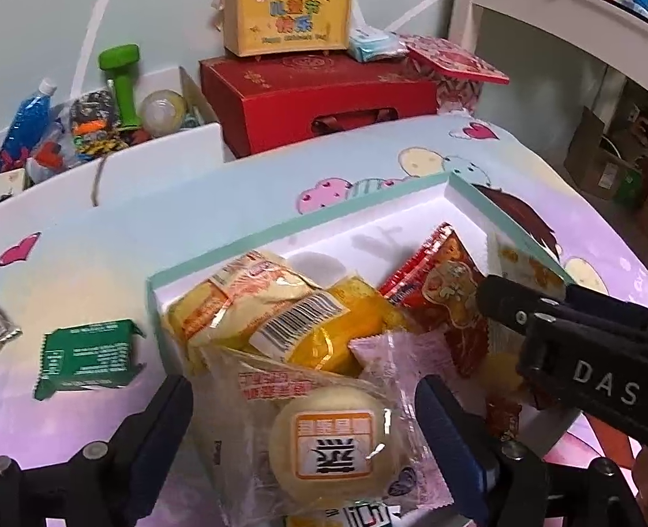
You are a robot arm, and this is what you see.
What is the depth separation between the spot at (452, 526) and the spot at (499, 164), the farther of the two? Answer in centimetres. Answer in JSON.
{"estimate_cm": 25.4}
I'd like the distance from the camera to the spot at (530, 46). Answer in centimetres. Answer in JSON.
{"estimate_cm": 84.7}
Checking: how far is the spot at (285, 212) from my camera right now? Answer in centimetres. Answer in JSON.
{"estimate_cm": 31.9}
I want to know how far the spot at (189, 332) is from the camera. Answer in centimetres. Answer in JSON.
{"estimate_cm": 18.5}
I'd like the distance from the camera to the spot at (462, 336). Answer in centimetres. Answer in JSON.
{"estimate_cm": 20.6}
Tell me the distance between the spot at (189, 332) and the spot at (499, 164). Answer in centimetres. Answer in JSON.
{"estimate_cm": 39.6}
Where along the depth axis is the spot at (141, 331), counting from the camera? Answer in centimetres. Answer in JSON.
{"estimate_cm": 21.7}
